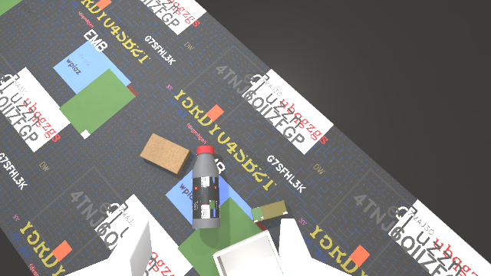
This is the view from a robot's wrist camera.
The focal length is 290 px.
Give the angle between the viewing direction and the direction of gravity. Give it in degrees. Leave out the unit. 15
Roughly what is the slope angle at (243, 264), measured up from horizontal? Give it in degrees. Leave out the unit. 0
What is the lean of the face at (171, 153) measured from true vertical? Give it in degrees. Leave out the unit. 90
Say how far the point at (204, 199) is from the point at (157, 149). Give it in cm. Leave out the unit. 13
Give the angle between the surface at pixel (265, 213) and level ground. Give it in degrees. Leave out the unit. 0
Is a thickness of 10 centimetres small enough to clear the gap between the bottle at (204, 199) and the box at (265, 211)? No.
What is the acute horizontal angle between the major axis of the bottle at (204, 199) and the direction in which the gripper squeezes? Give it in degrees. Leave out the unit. 87
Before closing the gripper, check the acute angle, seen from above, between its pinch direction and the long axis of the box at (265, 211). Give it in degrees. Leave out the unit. 15
